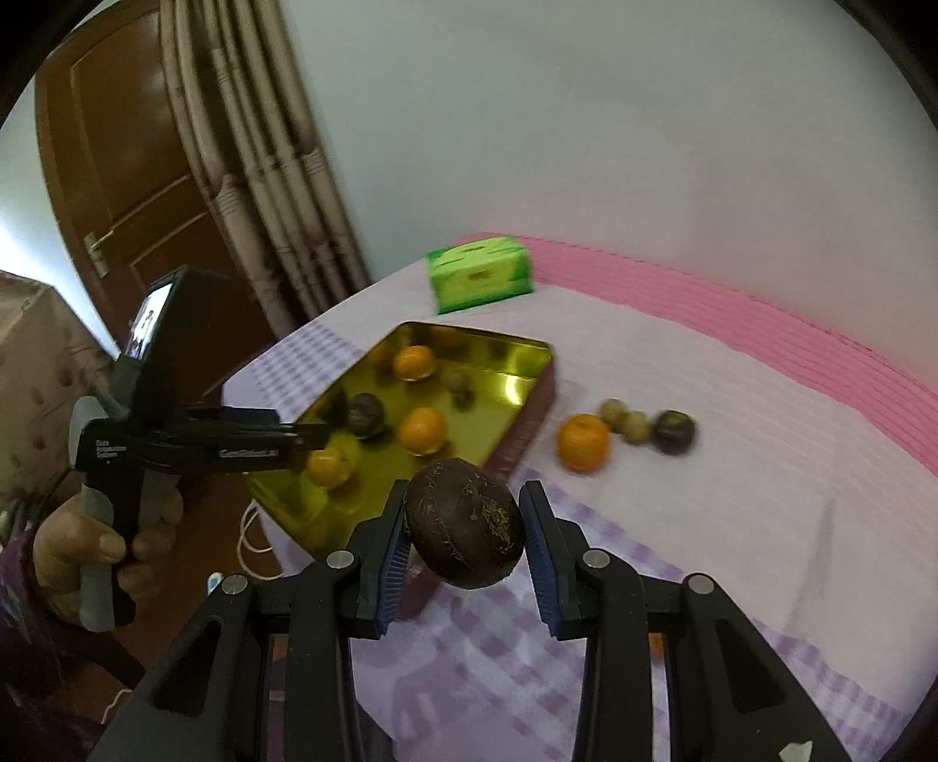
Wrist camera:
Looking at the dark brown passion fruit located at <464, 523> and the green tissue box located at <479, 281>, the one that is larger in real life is the green tissue box.
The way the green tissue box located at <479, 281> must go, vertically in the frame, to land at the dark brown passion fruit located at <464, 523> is down.
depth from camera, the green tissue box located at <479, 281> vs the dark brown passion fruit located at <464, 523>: farther
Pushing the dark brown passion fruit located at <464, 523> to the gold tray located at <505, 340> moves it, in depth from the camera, farther
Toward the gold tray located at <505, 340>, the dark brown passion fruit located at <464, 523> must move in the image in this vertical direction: up.
